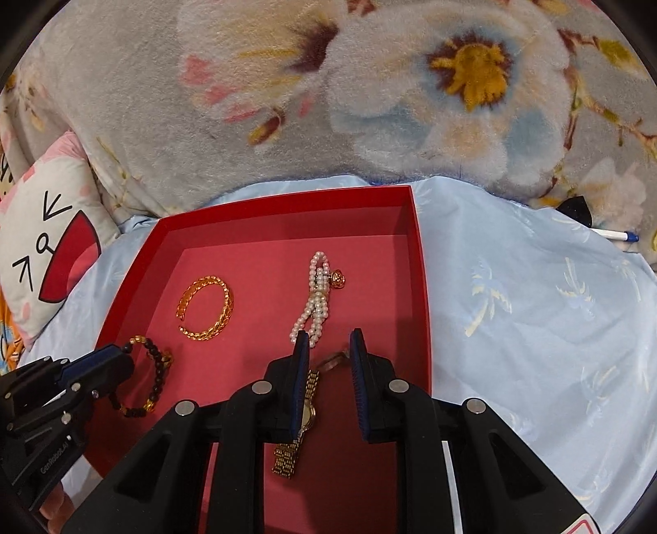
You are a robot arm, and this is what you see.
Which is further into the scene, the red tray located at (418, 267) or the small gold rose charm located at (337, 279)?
That would be the small gold rose charm.
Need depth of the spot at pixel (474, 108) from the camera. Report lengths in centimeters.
The spot at pixel (474, 108) sits about 14.8 cm away.
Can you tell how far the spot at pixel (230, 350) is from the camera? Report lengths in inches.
Depth: 6.7 in.
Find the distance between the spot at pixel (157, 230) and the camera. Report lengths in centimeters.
About 21.4 cm.
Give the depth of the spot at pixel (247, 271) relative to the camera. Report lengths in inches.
8.3 in or so.
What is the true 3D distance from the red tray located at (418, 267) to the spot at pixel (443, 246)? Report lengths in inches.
About 2.4 in.
